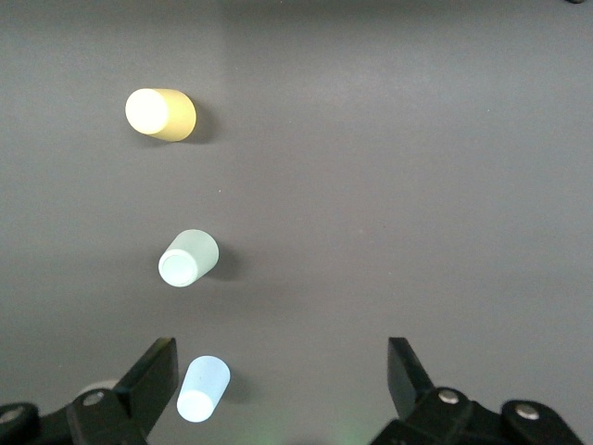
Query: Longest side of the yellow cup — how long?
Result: 105 mm
